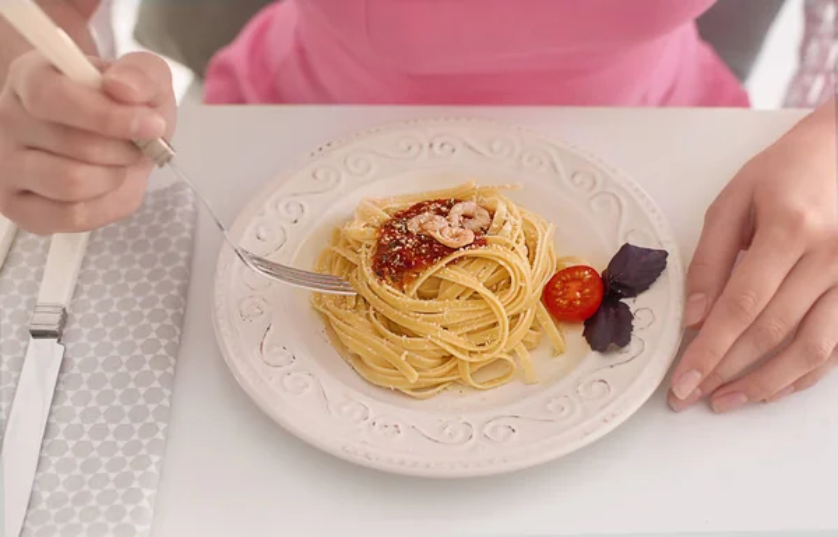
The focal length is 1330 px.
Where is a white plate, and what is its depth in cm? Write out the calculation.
Location: (453, 417)
Edges: (214, 313), (679, 300)
Apparent size = √((679 − 214)² + (313 − 300)²) = 465 px
True size ≈ 26.1 cm
Depth = focal length × true size ÷ apparent size = 1330 × 26.1 ÷ 465 = 74.7 cm
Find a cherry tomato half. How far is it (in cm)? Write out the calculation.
Location: (573, 293)
Edges: (549, 311), (598, 275)
Apparent size = √((598 − 549)² + (311 − 275)²) = 61 px
True size ≈ 3.5 cm
Depth = focal length × true size ÷ apparent size = 1330 × 3.5 ÷ 61 = 76.3 cm
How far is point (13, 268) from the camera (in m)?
0.794
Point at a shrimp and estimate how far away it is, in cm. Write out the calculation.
Location: (440, 230)
Edges: (409, 219), (474, 240)
Apparent size = √((474 − 409)² + (240 − 219)²) = 68 px
True size ≈ 3.9 cm
Depth = focal length × true size ÷ apparent size = 1330 × 3.9 ÷ 68 = 76.3 cm
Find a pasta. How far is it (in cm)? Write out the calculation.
Location: (442, 289)
Edges: (313, 303), (559, 267)
Apparent size = √((559 − 313)² + (303 − 267)²) = 249 px
True size ≈ 14.3 cm
Depth = focal length × true size ÷ apparent size = 1330 × 14.3 ÷ 249 = 76.4 cm
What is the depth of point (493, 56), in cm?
90.1
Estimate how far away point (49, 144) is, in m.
0.684
